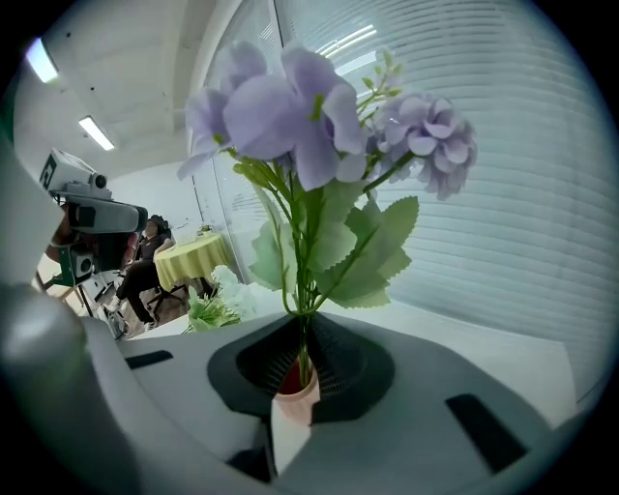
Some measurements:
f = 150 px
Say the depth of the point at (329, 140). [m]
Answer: 0.070 metres.
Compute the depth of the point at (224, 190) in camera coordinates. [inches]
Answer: 39.0 inches.
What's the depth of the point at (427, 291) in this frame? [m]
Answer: 0.242 metres.
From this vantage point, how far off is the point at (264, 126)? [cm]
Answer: 6.5 centimetres.
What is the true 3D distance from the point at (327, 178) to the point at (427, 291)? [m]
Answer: 0.315 metres.
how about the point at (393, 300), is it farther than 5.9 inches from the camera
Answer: Yep.
